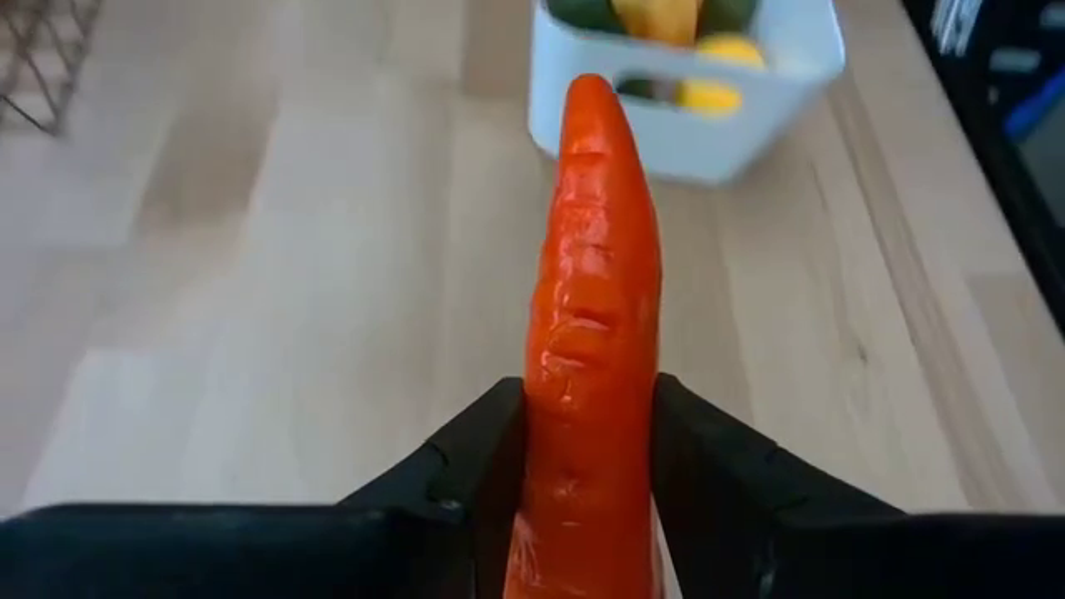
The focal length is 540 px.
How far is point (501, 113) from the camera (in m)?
0.302
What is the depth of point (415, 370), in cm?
23.1
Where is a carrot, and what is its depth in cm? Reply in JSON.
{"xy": [583, 549], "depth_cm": 9.1}
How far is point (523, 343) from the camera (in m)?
0.243
